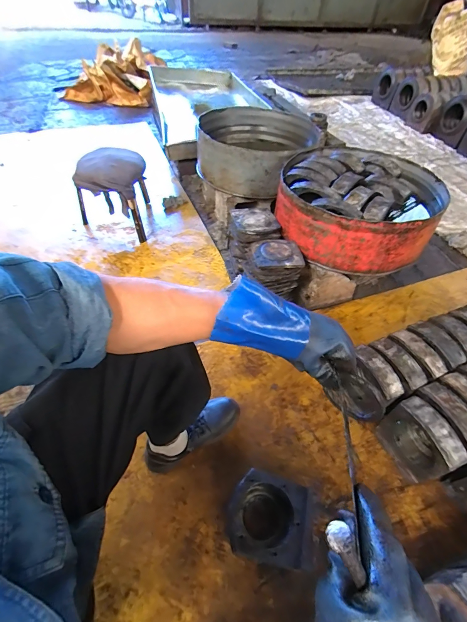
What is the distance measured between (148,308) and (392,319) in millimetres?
1058

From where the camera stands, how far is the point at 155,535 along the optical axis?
0.700 m

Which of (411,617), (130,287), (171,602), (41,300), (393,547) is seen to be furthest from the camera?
(171,602)

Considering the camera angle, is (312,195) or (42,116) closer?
(312,195)

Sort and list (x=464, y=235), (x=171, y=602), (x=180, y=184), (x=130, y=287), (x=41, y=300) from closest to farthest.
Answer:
(x=41, y=300), (x=130, y=287), (x=171, y=602), (x=464, y=235), (x=180, y=184)

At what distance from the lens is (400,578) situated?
8.91 inches

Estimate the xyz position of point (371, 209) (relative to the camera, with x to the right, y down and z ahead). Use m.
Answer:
(0.439, -0.324, 0.961)

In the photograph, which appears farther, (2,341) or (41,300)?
(41,300)

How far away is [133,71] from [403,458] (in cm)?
288.1

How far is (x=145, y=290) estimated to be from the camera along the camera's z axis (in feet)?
1.273

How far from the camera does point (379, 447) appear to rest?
33.30 inches

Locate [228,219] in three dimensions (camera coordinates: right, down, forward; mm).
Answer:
(-23, -432, 1421)

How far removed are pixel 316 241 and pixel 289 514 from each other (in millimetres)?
775

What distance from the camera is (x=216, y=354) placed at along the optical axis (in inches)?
40.28

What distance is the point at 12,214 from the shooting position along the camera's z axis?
5.194 ft

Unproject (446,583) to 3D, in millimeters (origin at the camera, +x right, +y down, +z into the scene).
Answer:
(389, 499, 554)

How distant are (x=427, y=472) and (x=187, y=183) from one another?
168.8 cm

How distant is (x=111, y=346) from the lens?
0.385m

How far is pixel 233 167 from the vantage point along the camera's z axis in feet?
4.093

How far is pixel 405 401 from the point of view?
762 millimetres

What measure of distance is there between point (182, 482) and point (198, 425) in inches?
5.87

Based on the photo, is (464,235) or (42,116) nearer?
(464,235)

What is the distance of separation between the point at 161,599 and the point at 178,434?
323 millimetres
